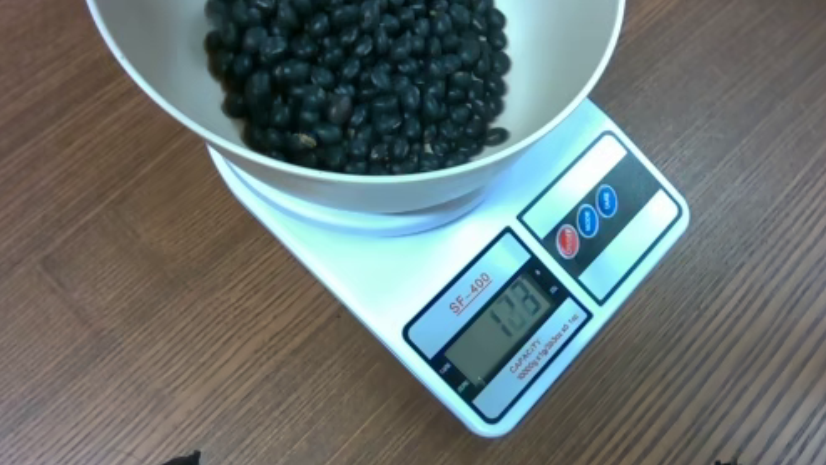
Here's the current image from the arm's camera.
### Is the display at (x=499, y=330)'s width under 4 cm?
yes

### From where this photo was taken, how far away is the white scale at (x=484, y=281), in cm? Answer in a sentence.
The distance from the camera to the white scale at (x=484, y=281) is 23.6 cm.

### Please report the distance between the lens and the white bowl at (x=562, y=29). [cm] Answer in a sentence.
From the viewpoint of this photo, the white bowl at (x=562, y=29) is 21.4 cm away.

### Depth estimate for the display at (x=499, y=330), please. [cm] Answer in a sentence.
The distance from the camera to the display at (x=499, y=330) is 23.4 cm.

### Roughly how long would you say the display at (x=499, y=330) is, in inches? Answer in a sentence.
Lengthwise, the display at (x=499, y=330) comes in at around 2.0 in.

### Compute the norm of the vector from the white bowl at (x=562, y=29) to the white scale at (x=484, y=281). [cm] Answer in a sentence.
The distance separating the white bowl at (x=562, y=29) and the white scale at (x=484, y=281) is roughly 10.6 cm.

